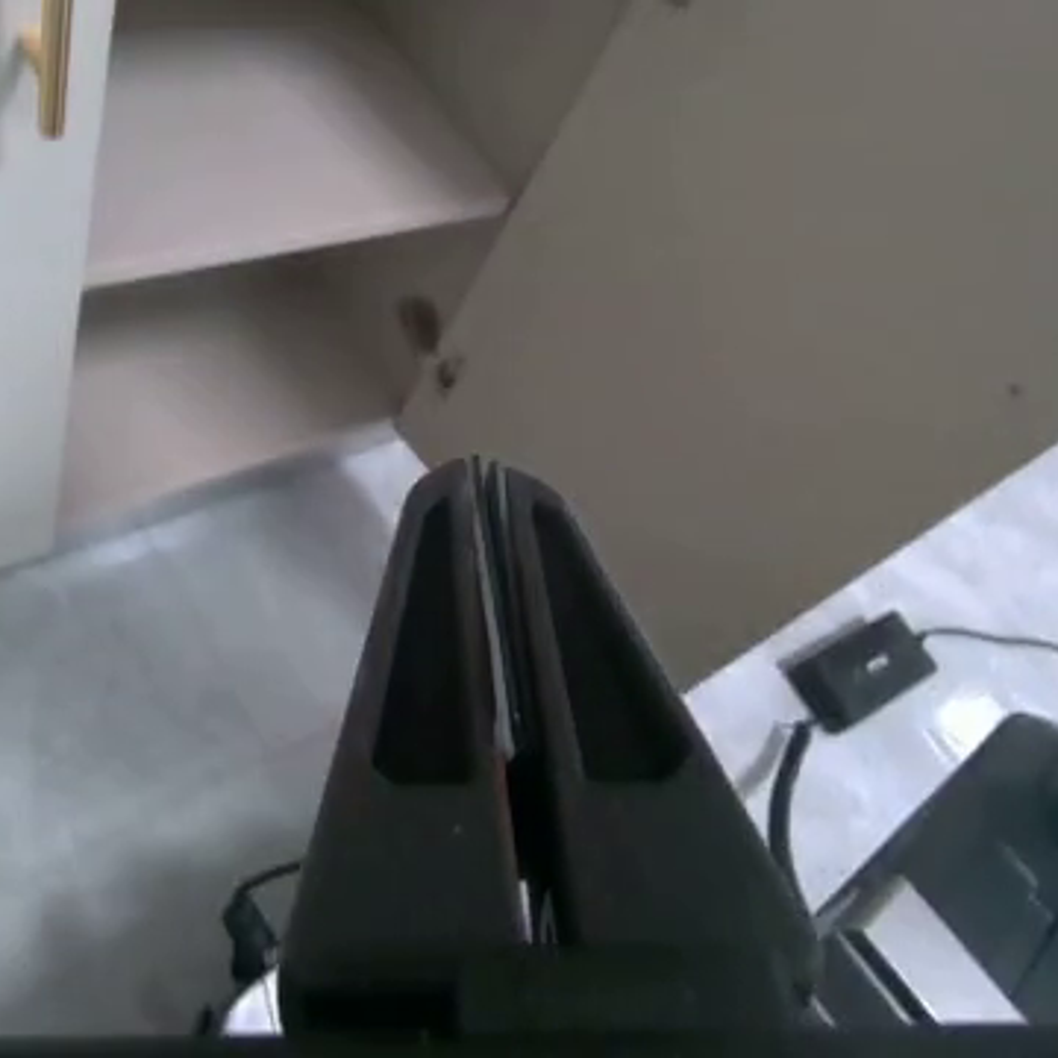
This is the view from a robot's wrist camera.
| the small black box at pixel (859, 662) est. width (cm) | 10.5 |
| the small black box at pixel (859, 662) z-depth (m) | 1.221 |
